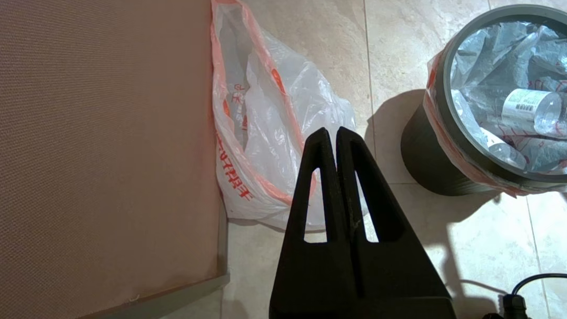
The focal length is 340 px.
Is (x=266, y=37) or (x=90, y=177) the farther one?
(x=266, y=37)

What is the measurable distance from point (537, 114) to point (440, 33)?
42.0 centimetres

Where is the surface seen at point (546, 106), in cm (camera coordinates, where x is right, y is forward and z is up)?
(38.5, 47.9, 7.8)

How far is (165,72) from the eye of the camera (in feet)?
1.184

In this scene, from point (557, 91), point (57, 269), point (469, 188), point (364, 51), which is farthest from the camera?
point (364, 51)

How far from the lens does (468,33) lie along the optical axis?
0.461 meters

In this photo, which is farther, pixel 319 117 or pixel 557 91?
pixel 319 117

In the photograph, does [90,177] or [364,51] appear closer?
[90,177]

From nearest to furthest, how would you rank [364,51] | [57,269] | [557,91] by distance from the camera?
[57,269], [557,91], [364,51]

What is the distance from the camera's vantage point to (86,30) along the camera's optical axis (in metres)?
0.234

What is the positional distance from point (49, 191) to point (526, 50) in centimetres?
61.7

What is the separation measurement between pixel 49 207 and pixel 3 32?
97mm

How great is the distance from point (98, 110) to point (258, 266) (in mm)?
489

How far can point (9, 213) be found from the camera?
0.596 feet

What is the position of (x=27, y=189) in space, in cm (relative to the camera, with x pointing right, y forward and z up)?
(-13.8, 19.2, -1.6)

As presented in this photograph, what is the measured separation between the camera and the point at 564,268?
2.114 feet

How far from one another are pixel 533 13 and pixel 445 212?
1.265 feet

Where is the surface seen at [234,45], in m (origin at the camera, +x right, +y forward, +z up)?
(-0.085, 0.592, 0.197)

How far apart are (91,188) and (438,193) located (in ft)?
2.087

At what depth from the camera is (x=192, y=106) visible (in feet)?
1.460

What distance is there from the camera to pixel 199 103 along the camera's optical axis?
1.561ft

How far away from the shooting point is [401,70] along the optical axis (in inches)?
30.99

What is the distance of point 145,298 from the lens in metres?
0.322
